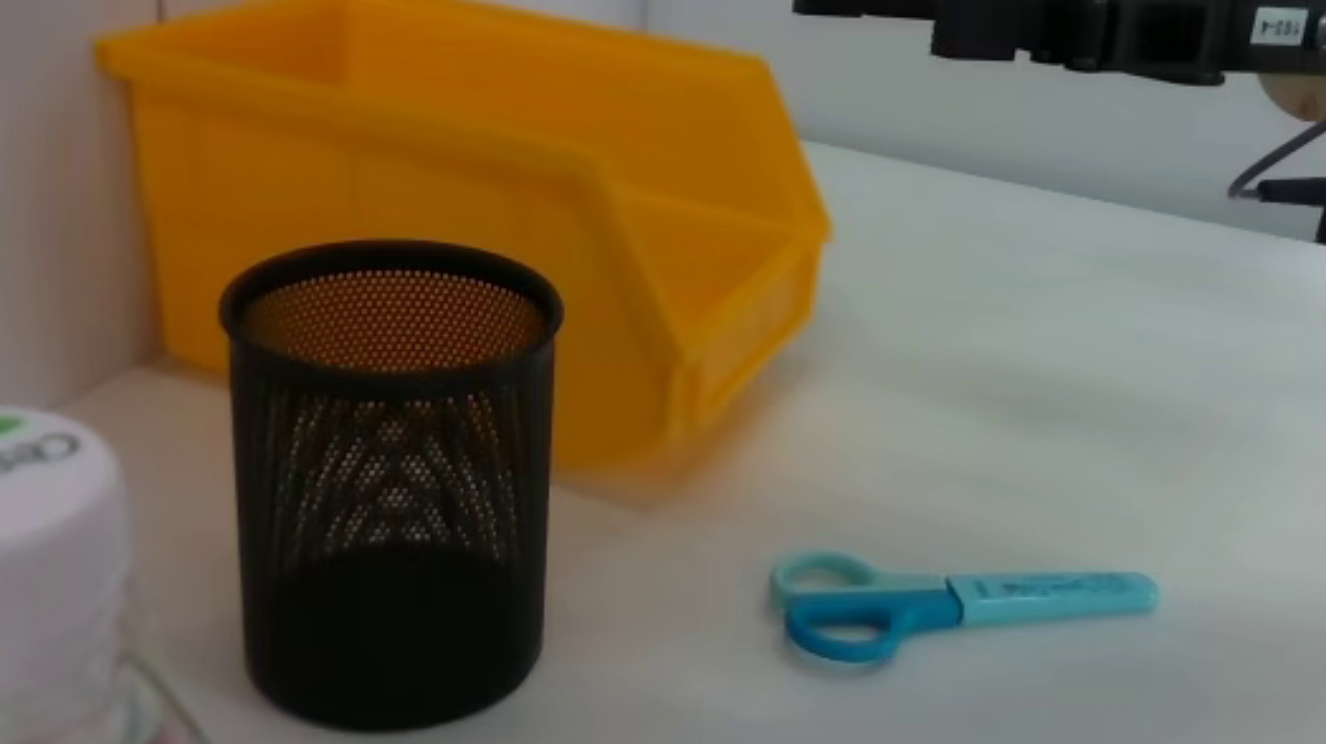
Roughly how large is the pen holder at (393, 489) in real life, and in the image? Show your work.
Actual size ≈ 12.8 cm
Edge pixels: (390, 241), (390, 730)
Size in pixels = 730 - 241 = 489 px
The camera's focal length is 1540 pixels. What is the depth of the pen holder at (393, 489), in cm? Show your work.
Depth = focal length * actual size / size in pixels = 1540 * 12.8 / 489 = 40.3 cm
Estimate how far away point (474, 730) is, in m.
0.401
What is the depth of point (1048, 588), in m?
0.474
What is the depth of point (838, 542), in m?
0.501
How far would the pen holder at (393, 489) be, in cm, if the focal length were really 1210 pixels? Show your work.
Depth = focal length * actual size / size in pixels = 1210 * 12.8 / 489 = 31.7 cm
